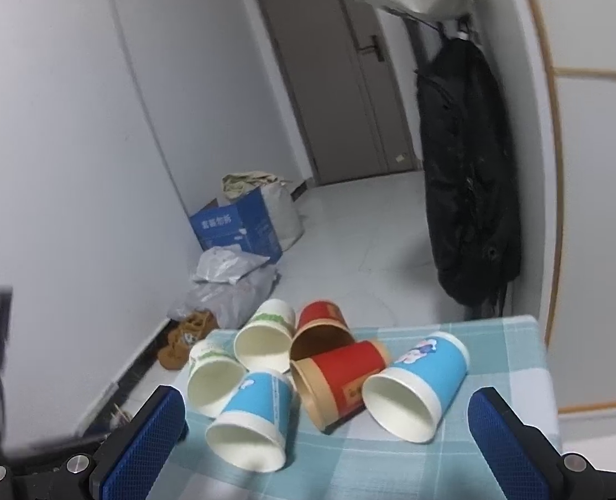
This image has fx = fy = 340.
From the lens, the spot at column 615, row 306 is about 13 in away.
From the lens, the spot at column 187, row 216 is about 61 in away.
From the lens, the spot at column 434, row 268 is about 49 in away.
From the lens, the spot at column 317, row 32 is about 86 in away.
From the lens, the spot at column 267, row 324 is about 14 in away.
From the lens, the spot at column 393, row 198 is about 81 in away.
